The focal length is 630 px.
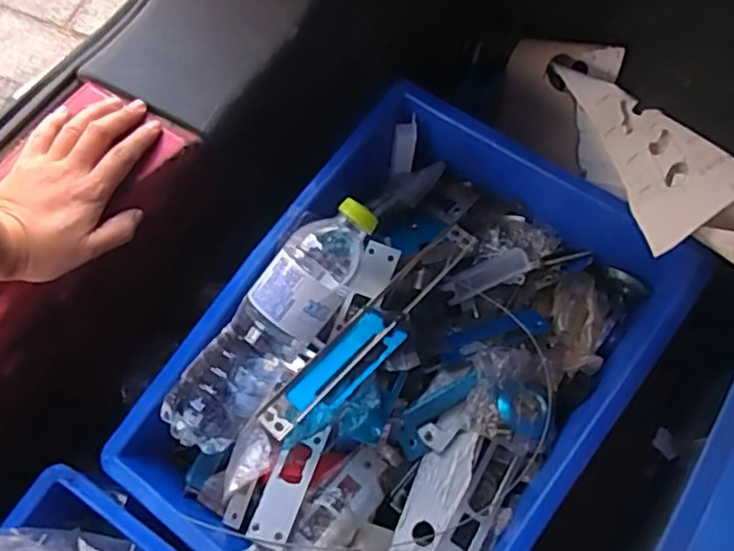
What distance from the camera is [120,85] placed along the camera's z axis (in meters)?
0.504

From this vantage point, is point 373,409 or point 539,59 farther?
point 539,59

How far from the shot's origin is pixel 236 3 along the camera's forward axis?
480mm

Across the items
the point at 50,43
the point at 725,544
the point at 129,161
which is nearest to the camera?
the point at 725,544

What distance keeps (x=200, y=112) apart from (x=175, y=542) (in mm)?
327

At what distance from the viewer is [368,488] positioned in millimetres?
505

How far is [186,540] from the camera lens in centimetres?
48.0

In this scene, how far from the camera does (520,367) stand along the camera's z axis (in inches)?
21.51

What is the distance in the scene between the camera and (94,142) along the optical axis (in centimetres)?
46.1

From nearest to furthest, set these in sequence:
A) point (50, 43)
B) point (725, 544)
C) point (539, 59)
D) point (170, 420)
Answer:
point (725, 544) < point (170, 420) < point (539, 59) < point (50, 43)

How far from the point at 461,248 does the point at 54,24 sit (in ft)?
3.764

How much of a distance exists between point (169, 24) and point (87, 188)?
157 millimetres

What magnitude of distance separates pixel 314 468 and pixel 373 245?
0.194 metres

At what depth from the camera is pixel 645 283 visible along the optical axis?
0.566 metres

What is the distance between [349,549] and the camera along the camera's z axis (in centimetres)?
48.3

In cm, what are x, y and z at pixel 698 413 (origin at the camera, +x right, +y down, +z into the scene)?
(30.9, 12.9, 57.7)

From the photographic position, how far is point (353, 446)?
518mm

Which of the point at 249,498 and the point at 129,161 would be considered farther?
the point at 249,498

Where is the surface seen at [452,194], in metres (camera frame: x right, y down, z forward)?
(0.084, -0.079, 0.614)

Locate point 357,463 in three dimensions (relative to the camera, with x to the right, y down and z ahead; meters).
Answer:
(-0.007, 0.152, 0.512)

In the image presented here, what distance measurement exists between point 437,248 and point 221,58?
240 mm

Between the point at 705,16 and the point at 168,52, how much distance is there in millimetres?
404

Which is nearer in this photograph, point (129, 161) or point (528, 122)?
point (129, 161)
